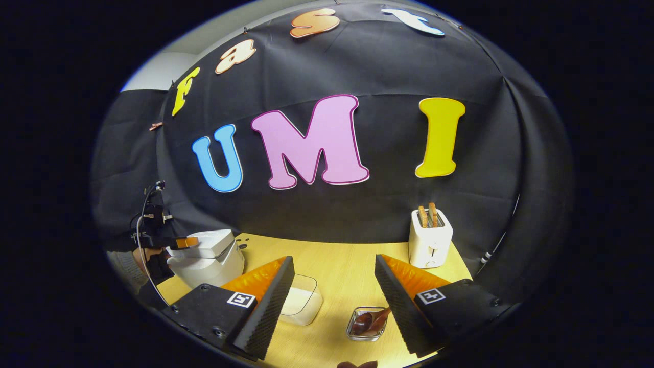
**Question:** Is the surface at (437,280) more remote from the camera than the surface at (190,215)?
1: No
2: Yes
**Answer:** 1

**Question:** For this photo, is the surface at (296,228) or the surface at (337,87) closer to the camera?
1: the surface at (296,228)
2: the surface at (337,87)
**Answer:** 2

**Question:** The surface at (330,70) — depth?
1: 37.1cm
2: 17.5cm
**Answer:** 1

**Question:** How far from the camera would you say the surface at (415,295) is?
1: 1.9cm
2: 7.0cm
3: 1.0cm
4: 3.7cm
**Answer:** 2

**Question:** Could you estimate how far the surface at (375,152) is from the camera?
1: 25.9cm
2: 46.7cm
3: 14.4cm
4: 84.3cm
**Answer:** 2

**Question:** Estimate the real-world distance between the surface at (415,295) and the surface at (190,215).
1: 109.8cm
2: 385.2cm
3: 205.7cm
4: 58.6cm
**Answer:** 1

